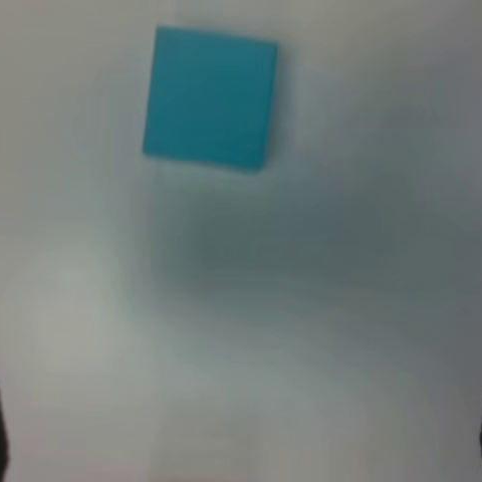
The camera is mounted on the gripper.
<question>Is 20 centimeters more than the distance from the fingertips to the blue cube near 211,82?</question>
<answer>yes</answer>
